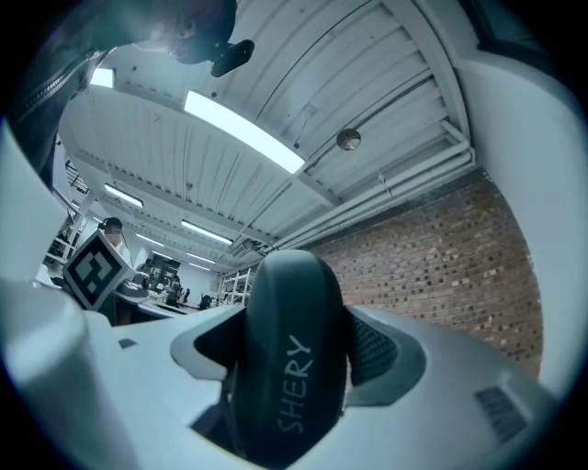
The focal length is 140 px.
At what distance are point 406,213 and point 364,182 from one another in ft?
2.191

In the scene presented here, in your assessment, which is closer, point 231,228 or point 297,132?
point 297,132

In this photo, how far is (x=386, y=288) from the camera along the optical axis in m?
1.271

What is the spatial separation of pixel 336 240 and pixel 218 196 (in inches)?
82.91

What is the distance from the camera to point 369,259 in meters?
1.555

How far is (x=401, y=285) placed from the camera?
3.788 feet

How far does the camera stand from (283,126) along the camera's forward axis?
115.0cm

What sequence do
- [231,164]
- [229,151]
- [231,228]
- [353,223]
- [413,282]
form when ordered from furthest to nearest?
[231,228]
[353,223]
[231,164]
[229,151]
[413,282]

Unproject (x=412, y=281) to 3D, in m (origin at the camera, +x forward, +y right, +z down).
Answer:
(1.086, 1.125, 0.425)

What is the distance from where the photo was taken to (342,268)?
1.821 m

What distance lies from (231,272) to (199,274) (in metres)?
1.669

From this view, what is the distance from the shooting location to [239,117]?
32.79 inches

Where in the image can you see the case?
(289, 357)

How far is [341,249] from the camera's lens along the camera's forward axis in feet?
6.408

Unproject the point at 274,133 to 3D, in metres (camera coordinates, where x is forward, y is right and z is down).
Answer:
(1.221, -0.233, -1.070)

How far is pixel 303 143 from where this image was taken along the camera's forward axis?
1.305 meters

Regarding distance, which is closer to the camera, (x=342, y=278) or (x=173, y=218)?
(x=342, y=278)

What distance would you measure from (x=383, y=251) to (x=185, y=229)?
15.006 ft
